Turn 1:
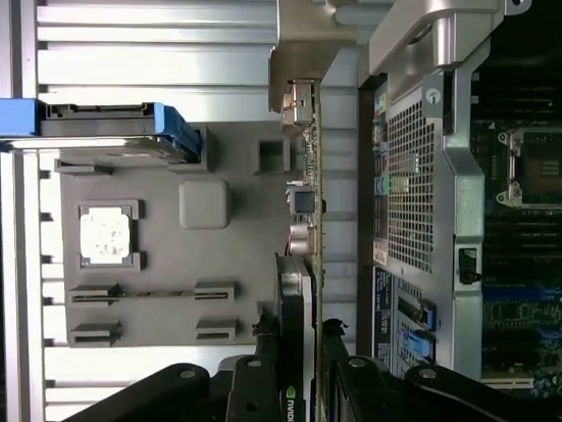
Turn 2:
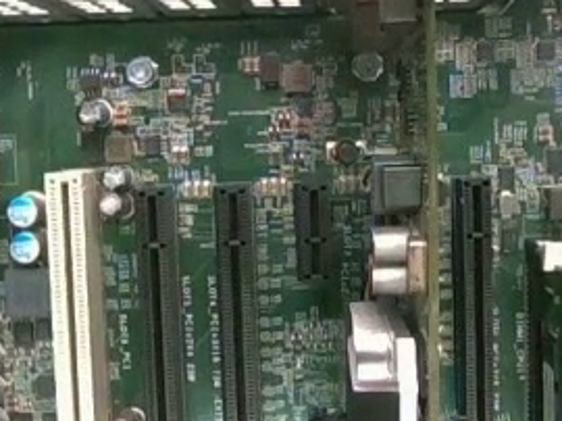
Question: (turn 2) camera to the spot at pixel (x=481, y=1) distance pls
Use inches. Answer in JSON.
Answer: {"estimate_in": 7.7}

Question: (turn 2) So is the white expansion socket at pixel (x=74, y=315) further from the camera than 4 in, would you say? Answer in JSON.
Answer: {"estimate": true}

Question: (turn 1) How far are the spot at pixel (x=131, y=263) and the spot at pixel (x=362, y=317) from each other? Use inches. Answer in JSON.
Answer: {"estimate_in": 8.6}

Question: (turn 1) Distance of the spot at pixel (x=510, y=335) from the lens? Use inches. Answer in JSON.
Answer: {"estimate_in": 14.9}

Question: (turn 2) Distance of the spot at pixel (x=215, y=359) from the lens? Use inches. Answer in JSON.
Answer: {"estimate_in": 8.7}

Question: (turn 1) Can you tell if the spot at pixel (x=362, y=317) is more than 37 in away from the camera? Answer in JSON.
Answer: {"estimate": false}

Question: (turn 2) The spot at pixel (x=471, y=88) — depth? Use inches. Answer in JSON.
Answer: {"estimate_in": 8.3}

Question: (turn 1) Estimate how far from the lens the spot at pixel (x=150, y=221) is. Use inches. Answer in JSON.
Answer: {"estimate_in": 14.6}

